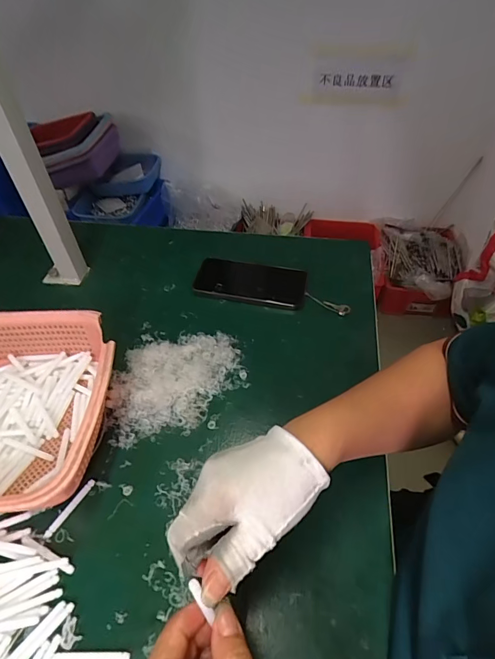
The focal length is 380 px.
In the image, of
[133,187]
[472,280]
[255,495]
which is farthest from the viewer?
[133,187]

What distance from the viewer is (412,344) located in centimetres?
141.4

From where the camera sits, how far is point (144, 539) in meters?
0.352

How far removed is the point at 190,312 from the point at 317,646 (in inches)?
15.04

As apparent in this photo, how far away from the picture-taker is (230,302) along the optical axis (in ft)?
1.783

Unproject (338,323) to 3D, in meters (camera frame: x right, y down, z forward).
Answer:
(0.121, -0.007, 0.513)

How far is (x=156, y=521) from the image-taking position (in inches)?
14.19

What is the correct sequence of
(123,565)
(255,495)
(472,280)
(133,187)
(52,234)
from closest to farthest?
(255,495) → (123,565) → (52,234) → (472,280) → (133,187)

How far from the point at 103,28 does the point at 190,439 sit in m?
1.271

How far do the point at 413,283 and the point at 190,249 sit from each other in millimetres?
1076

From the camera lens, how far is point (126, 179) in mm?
1459

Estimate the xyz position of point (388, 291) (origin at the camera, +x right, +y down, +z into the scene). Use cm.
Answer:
(52.4, -14.0, 142.7)

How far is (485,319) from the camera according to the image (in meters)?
1.248

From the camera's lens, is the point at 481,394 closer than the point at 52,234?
Yes

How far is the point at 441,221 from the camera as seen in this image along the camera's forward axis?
5.415ft

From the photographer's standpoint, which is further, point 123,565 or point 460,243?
point 460,243

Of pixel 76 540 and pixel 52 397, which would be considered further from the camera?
pixel 52 397

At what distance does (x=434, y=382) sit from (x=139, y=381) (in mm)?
311

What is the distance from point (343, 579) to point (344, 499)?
2.51 inches

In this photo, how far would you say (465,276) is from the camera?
133.7cm

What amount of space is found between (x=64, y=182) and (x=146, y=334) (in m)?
1.157

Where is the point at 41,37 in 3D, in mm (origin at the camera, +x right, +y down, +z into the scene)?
(-684, -969, 1273)

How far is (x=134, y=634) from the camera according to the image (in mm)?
306
